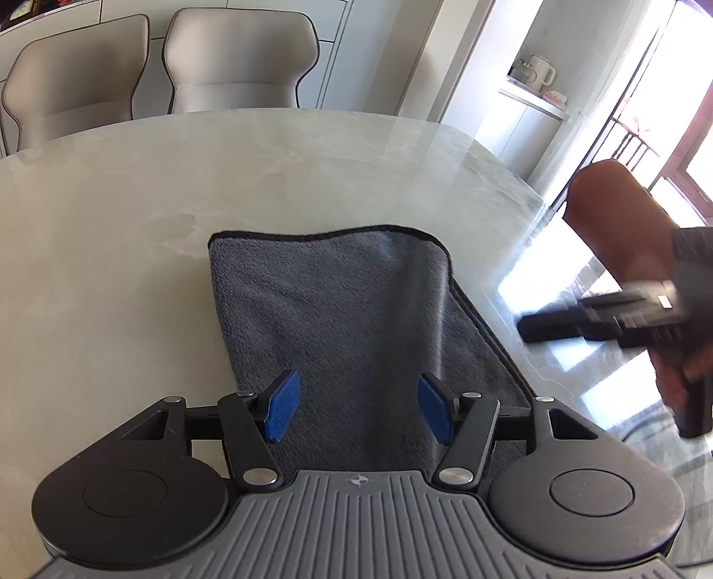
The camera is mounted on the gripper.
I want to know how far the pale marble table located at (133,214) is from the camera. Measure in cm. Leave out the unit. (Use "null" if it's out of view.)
21.0
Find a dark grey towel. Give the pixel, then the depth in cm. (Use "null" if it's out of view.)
(338,312), 20.3 cm
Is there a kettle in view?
Yes
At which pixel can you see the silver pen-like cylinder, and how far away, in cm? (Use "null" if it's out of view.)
null
